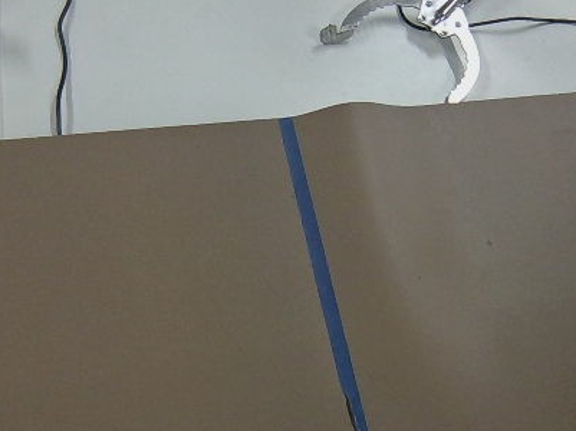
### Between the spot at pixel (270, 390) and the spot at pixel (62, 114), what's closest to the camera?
the spot at pixel (270, 390)

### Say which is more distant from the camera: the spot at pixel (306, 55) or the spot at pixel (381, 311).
the spot at pixel (306, 55)

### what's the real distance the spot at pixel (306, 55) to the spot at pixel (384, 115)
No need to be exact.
183 millimetres

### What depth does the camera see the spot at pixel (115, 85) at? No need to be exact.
600 millimetres

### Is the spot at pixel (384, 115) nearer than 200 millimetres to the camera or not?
no

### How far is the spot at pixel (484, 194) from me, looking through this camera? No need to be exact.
471 millimetres

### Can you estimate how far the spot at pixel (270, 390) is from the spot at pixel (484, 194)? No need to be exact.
207 millimetres

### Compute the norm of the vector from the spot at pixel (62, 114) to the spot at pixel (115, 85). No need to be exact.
53 millimetres

